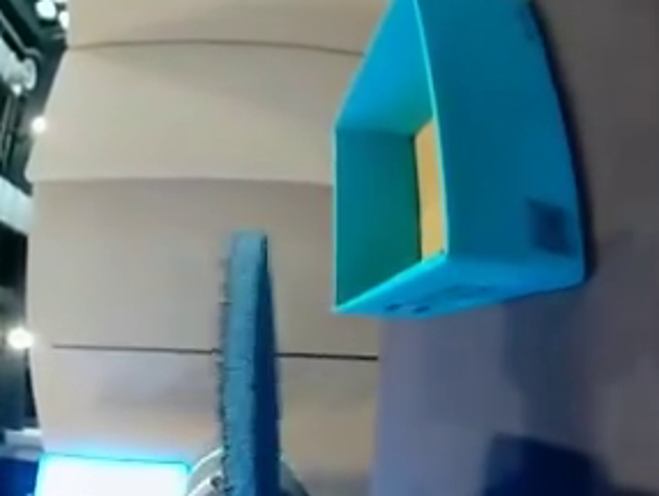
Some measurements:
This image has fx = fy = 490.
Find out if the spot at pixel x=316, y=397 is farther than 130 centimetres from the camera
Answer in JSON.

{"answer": true}

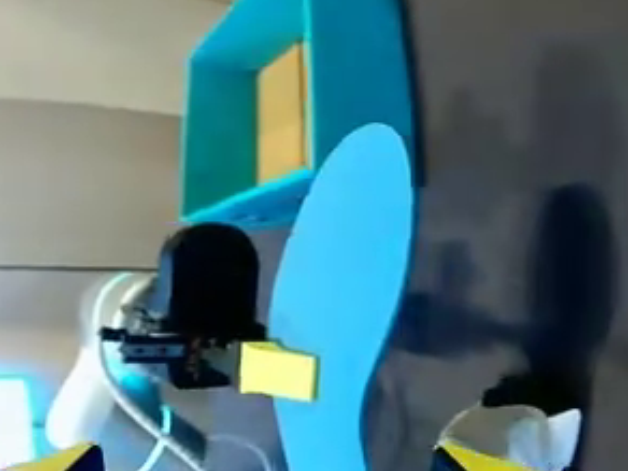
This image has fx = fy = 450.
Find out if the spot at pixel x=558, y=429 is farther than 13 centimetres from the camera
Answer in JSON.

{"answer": true}

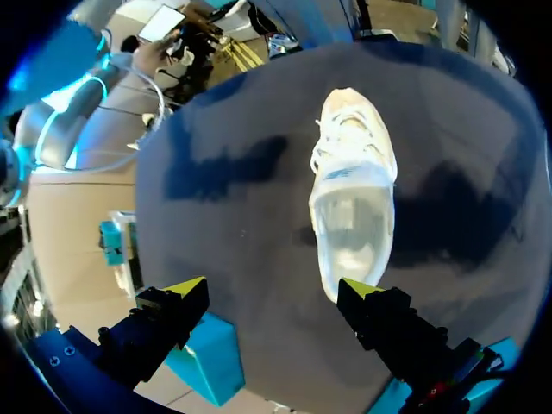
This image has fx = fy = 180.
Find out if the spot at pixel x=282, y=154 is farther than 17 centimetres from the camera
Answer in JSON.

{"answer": true}

